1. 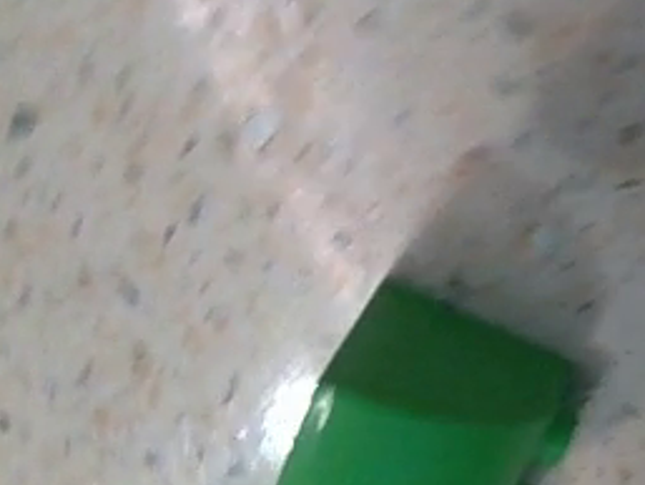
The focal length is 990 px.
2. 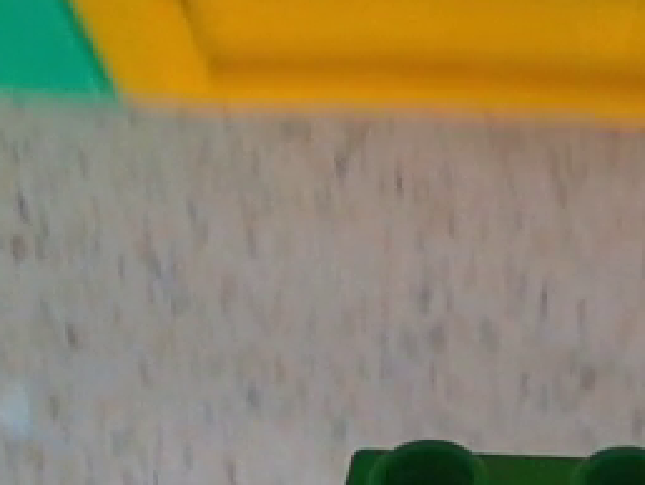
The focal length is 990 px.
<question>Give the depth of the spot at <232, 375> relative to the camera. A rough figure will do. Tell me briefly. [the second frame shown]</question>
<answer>About 192 mm.</answer>
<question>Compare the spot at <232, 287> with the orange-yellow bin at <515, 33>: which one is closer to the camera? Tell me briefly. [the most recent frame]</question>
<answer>The orange-yellow bin at <515, 33> is nearer the lens.</answer>
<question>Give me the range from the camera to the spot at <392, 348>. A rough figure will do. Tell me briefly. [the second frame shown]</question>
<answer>That's 184 mm.</answer>
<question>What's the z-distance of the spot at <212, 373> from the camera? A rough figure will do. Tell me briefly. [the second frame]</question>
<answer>Its depth is about 193 mm.</answer>
